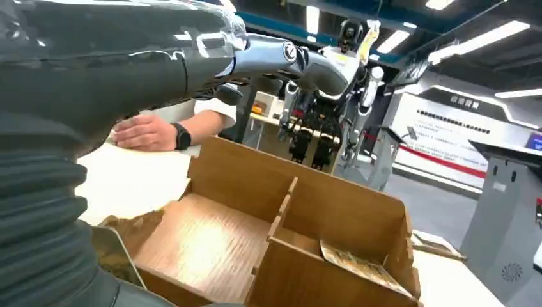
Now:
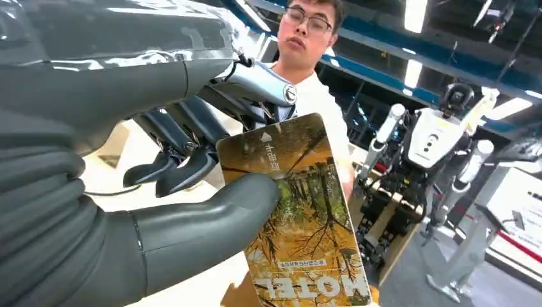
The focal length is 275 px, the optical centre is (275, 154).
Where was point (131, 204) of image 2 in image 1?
hidden
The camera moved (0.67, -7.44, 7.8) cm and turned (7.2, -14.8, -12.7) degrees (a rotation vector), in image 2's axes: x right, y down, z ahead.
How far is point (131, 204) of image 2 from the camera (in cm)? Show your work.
Same point in image 1: hidden, so can't triangulate
Depth ≈ 44.2 cm
